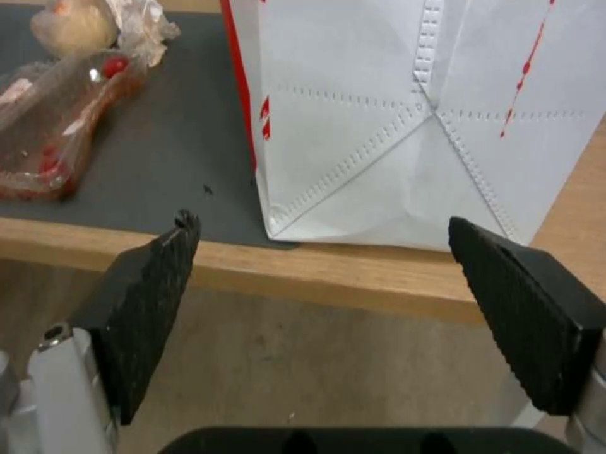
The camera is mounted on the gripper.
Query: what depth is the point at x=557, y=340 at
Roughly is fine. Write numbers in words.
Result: three inches
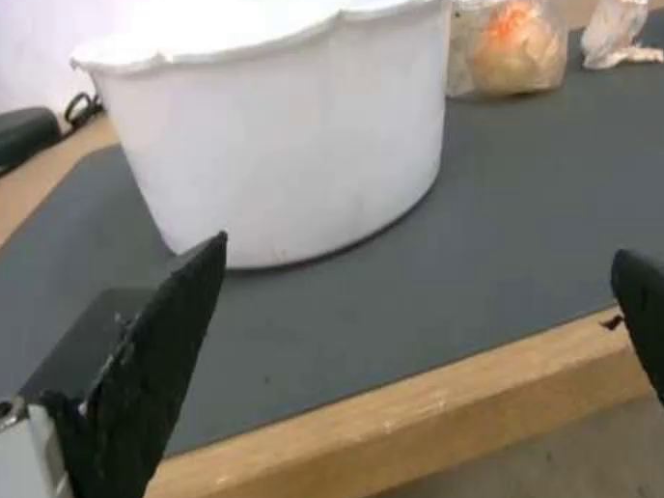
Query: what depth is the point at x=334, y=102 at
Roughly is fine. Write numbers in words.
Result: eight inches
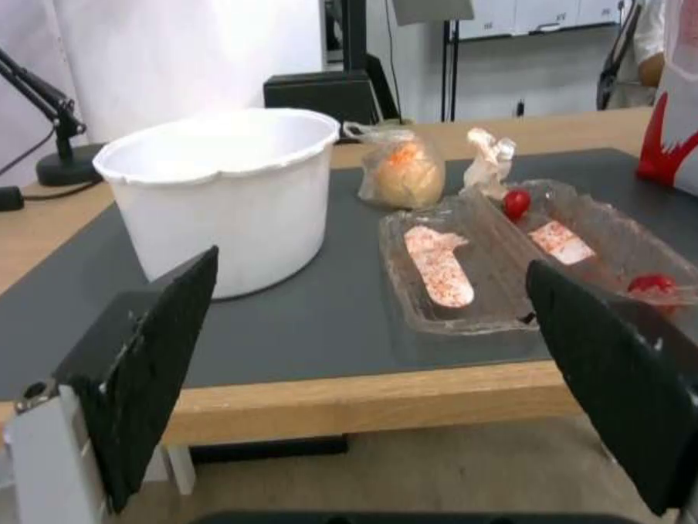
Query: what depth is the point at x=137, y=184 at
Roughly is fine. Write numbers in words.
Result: eleven inches
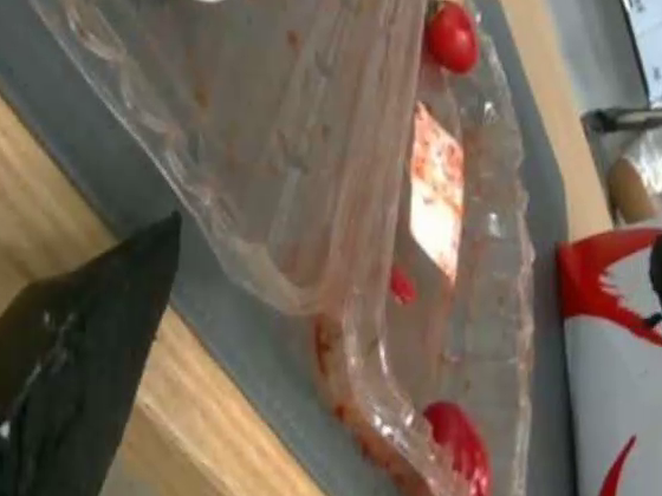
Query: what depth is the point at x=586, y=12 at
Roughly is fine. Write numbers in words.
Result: one hundred eighteen inches
